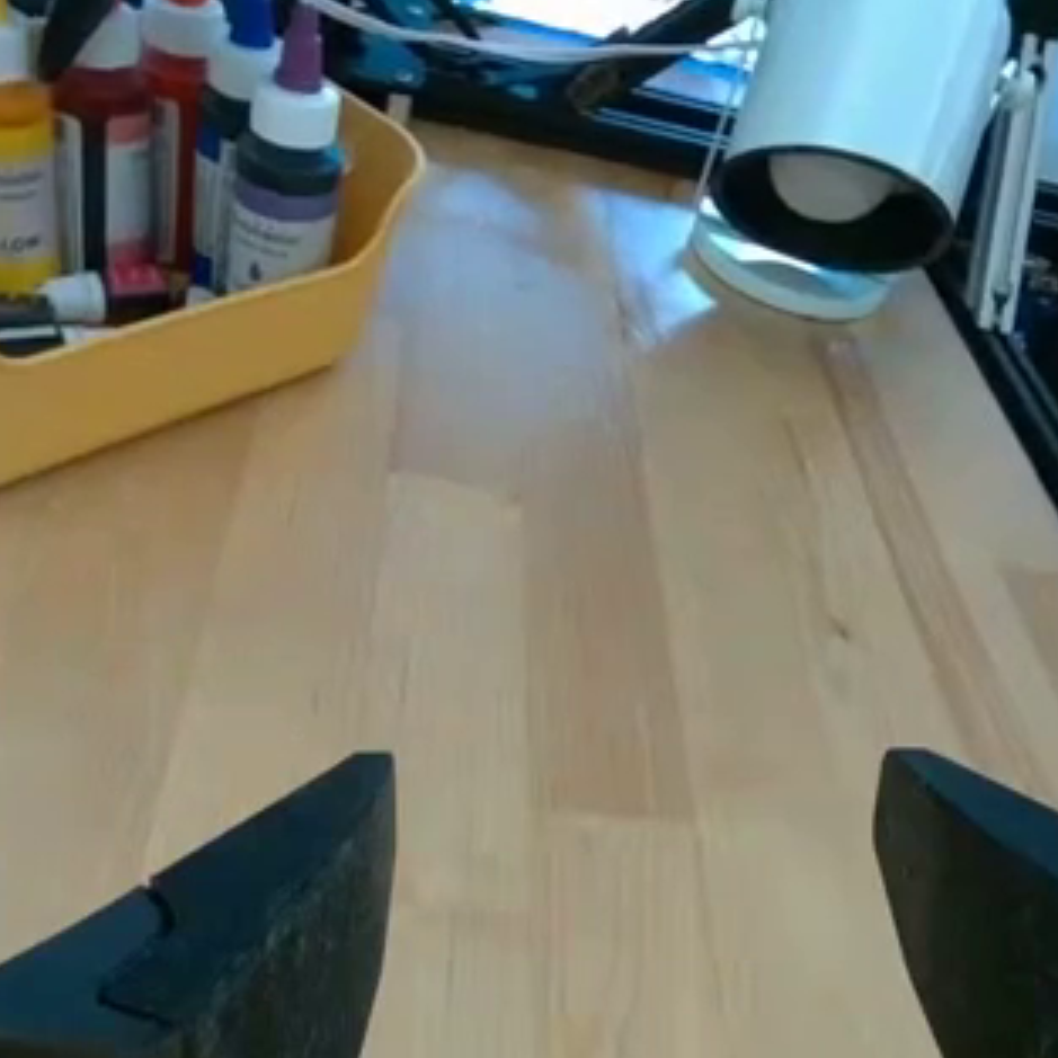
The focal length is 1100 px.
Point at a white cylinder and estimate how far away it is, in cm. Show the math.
Pixel: (873, 89)
Endpoints: (756, 78), (976, 147)
Span in pixels = √((976 - 756)² + (147 - 78)²) = 231 px
True span ≈ 9.5 cm
Depth = focal length × true span / span in pixels = 1100 × 9.5 / 231 = 45.2 cm
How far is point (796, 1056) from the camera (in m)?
0.253
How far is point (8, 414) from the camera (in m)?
0.300
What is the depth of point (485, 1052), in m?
0.236
